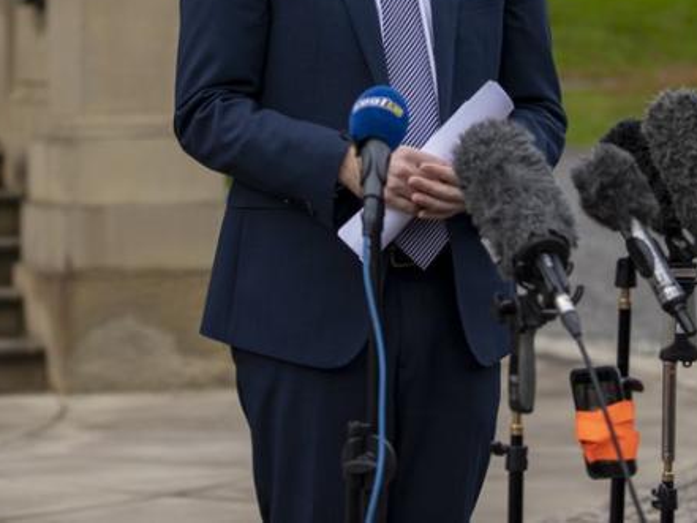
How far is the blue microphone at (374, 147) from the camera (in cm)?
441.4
